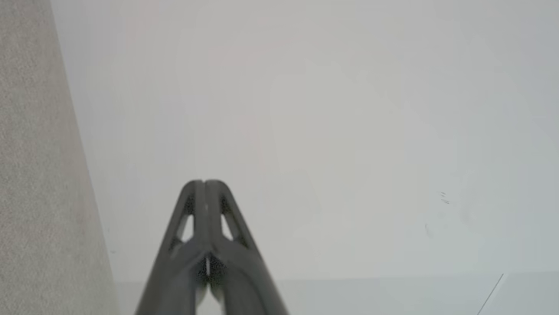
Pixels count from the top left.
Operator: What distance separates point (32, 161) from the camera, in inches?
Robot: Roughly 10 in.
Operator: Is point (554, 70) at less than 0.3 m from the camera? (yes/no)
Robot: no
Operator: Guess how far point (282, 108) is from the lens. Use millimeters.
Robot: 621 mm, roughly.
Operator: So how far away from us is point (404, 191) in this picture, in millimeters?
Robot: Approximately 732 mm.
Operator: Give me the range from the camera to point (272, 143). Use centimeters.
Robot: Point (272, 143) sits about 66 cm away.
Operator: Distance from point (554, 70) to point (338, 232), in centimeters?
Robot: It's about 43 cm.
